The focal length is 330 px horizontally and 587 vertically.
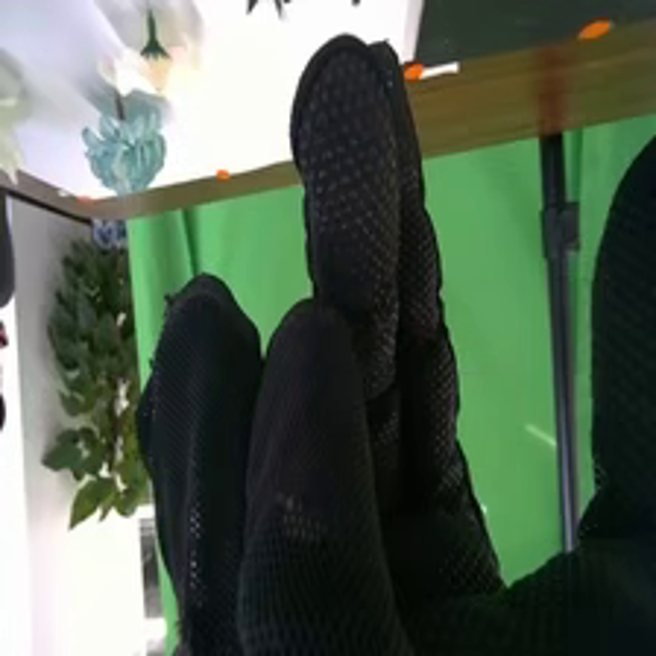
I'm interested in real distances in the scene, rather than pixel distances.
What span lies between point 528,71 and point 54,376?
297.9 centimetres

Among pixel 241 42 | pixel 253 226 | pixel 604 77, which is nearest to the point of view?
pixel 241 42

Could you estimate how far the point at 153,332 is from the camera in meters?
1.20

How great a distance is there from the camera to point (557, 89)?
25.2 centimetres

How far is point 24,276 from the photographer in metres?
2.21

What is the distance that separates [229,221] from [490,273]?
944 mm

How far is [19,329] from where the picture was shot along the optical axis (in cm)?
215.7

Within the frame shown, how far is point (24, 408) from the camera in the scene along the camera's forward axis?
213.9cm

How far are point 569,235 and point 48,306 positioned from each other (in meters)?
3.01

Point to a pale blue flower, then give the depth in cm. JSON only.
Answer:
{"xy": [127, 150], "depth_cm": 19.1}

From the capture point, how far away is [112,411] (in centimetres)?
242.0

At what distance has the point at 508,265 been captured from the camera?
1135mm

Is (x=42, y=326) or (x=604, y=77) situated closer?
(x=604, y=77)

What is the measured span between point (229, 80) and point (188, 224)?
1.18m

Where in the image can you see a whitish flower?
(136, 77)

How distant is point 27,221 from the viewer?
2243 millimetres

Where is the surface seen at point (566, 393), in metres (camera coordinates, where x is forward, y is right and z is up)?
(0.346, 0.249, -0.041)

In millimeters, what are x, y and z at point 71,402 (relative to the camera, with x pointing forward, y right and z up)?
(2389, -1891, -317)

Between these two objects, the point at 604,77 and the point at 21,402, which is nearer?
the point at 604,77
